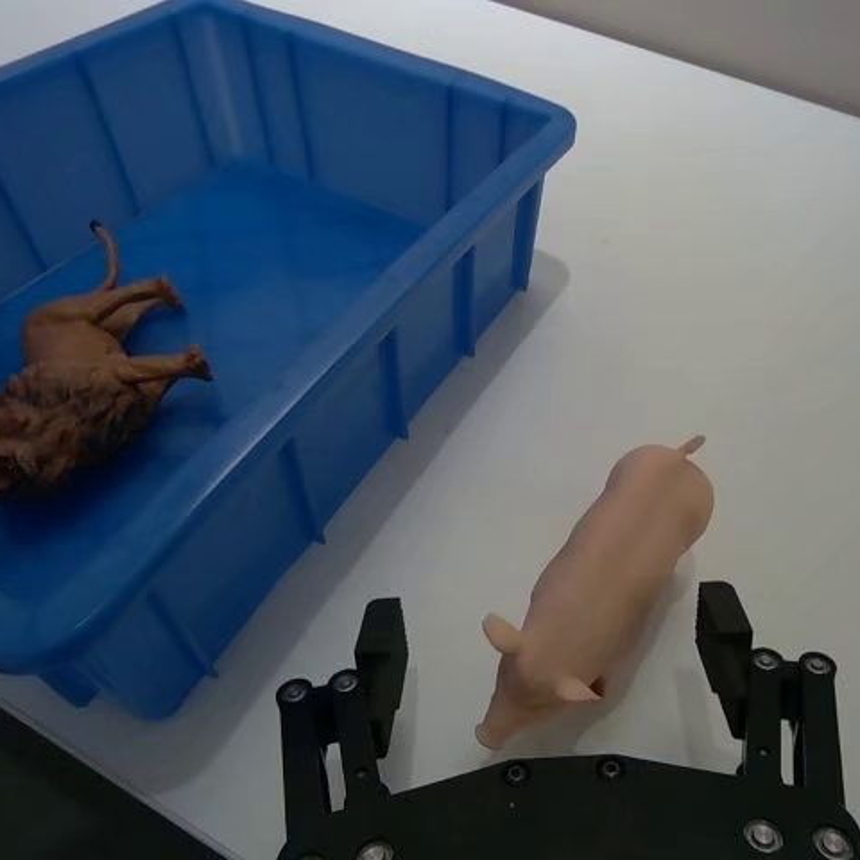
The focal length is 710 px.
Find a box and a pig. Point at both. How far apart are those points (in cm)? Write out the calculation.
Box: pixel (409, 341), depth ≈ 22.0 cm
Pig: pixel (606, 576), depth ≈ 16.7 cm
Difference in the image plane ≈ 8.4 cm
Depth difference = 22.0 − 16.7 = 5.3 cm
Straight-line distance = √(difference in the image plane² + depth difference²) = √(8.4² + 5.3²) = 9.9 cm
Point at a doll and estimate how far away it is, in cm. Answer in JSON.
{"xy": [77, 386], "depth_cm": 21.3}
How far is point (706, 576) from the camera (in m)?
0.23
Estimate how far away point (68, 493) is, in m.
0.22
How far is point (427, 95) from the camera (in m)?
0.27
